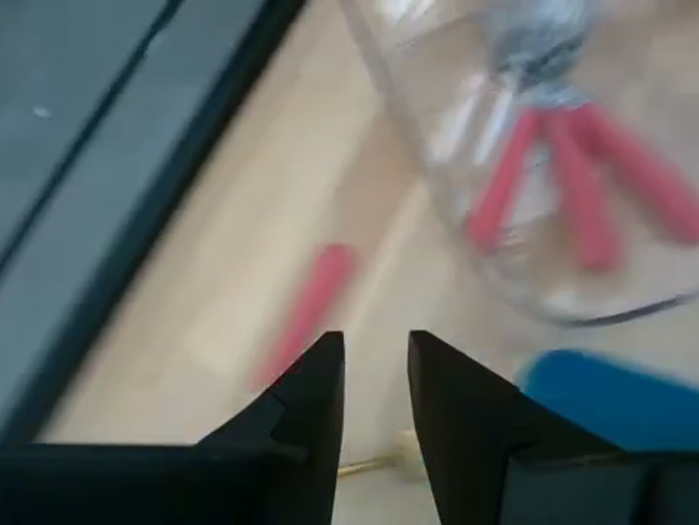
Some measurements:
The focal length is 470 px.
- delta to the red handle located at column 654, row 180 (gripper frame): 16.0 cm right, 1.4 cm up, 15.1 cm forward
